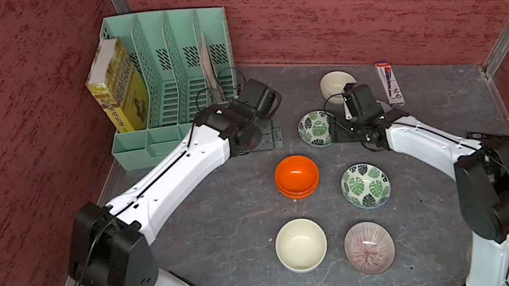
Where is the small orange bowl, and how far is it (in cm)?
(296, 176), 92.4 cm
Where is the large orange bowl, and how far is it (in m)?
(293, 184), 0.908 m
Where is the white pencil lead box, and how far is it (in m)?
(385, 71), 1.206 m
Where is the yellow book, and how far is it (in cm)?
(114, 79), 86.9 cm
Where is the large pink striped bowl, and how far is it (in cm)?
(369, 245), 83.9 cm
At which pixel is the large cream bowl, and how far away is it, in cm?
(301, 244), 83.9 cm
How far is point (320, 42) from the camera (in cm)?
119.6
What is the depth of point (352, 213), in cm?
90.7
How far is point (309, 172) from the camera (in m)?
0.921
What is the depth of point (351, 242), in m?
0.833
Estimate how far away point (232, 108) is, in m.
0.640
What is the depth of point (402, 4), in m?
1.081
